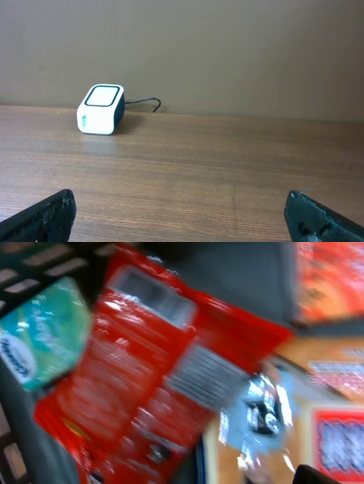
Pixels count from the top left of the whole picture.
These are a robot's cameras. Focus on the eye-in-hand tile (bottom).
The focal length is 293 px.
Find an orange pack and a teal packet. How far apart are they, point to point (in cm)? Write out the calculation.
Orange pack: at (362, 266), depth ≈ 15.5 cm
Teal packet: at (42, 342), depth ≈ 19.3 cm
Gap across the image ≈ 18.8 cm
Depth gap = 19.3 − 15.5 = 3.8 cm
Total distance = √(gap across the image² + depth gap²) = √(18.8² + 3.8²) = 19.2 cm
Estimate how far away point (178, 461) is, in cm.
19.6
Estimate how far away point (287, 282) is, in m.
0.180
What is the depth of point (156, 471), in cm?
19.8
